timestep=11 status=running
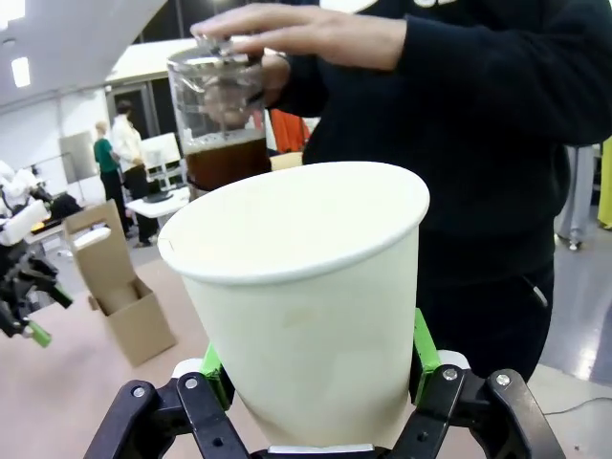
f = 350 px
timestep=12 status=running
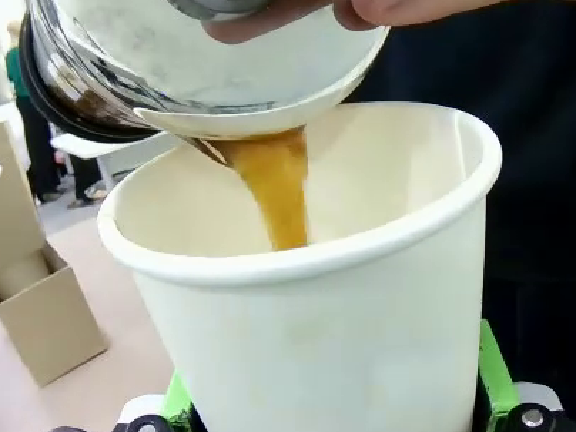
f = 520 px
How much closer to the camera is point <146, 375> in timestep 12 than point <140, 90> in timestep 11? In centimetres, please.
514
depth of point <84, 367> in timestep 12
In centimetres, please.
44
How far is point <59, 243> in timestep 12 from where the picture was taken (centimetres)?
77
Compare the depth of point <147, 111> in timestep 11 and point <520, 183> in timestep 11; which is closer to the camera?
point <520, 183> in timestep 11
